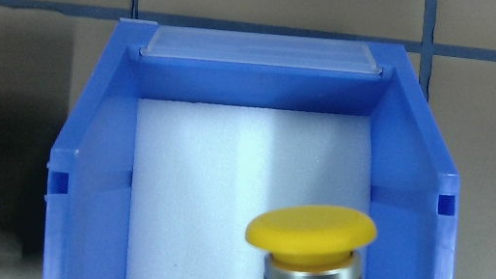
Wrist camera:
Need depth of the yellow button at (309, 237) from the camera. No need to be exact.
Roughly 6 inches.
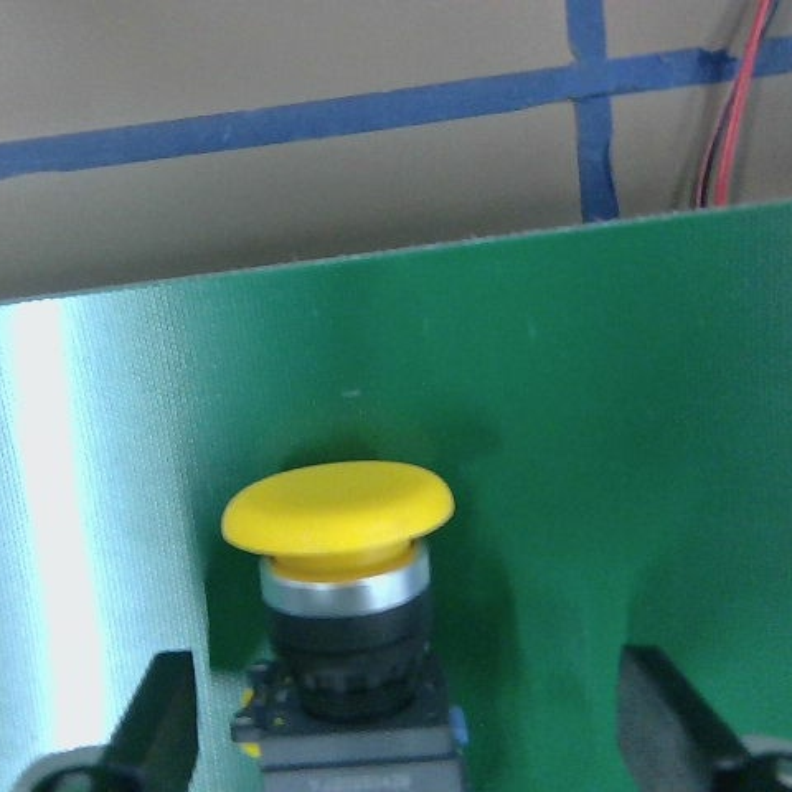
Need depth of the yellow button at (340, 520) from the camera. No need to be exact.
Roughly 5 inches.
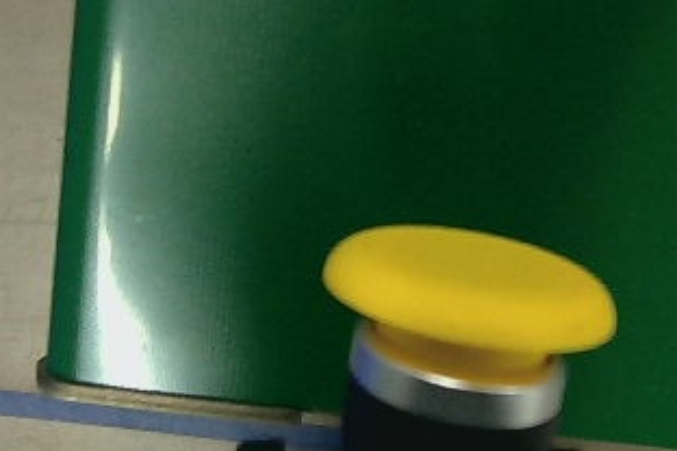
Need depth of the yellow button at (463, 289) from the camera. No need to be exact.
Roughly 6 inches.
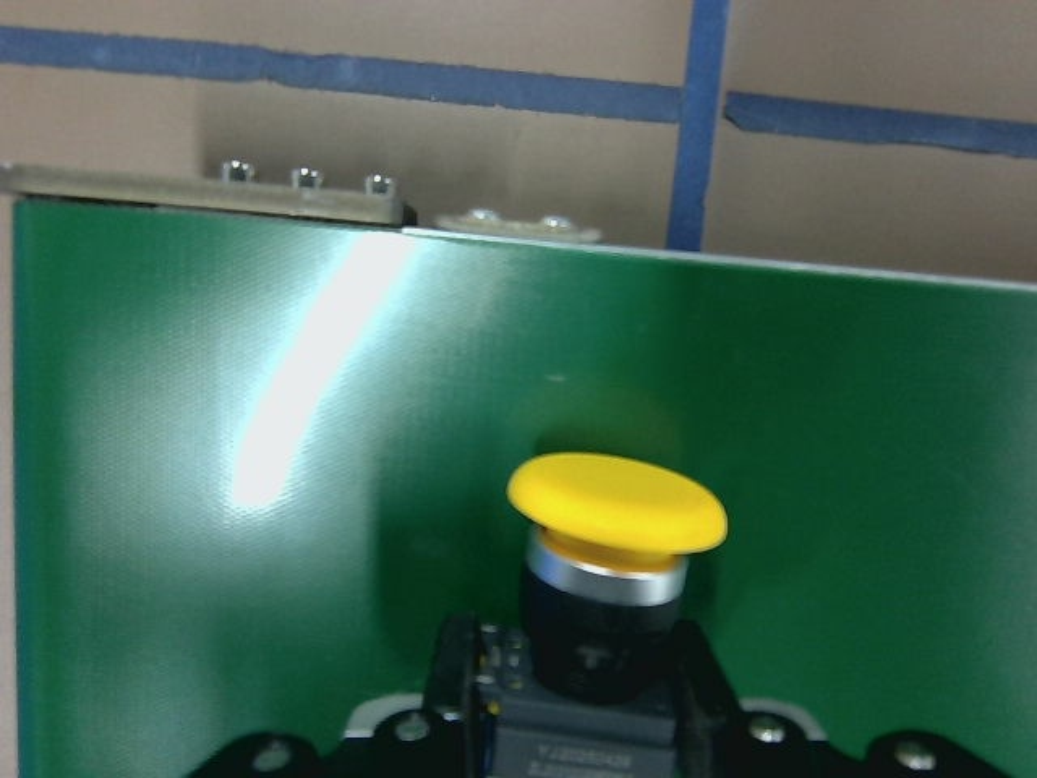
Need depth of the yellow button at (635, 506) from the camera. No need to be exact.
Roughly 5 inches.
